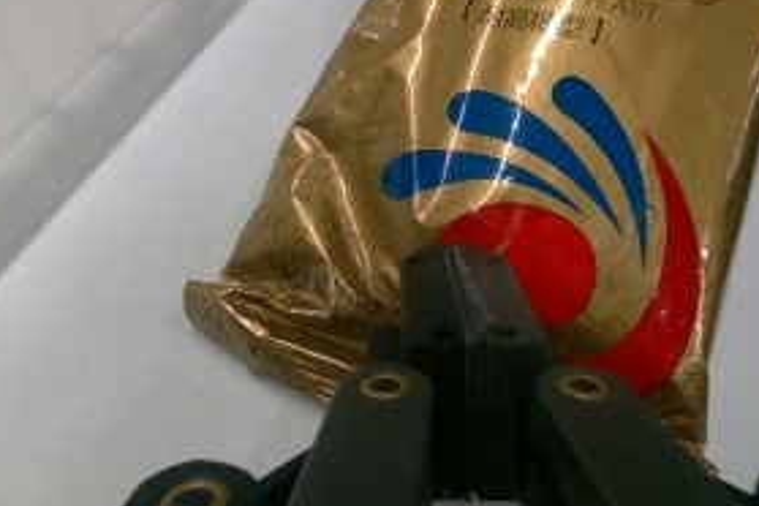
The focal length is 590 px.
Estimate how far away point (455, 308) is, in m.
0.08
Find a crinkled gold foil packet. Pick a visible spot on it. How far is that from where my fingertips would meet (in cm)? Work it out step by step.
Where the fingertips would meet: at (463, 321), depth ≈ 11.2 cm
Crinkled gold foil packet: at (529, 123), depth ≈ 9.6 cm
Ahead = object depth - fingertip depth = 9.6 - 11.2 = -1.6 cm
Right of the fingertips ≈ 0.9 cm
Down from the fingertips ≈ -3.2 cm
Total distance = √(ahead² + right² + down²) = √((-1.6)² + 0.9² + (-3.2)²) = 3.7 cm
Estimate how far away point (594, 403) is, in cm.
6.4
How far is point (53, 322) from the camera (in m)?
0.12
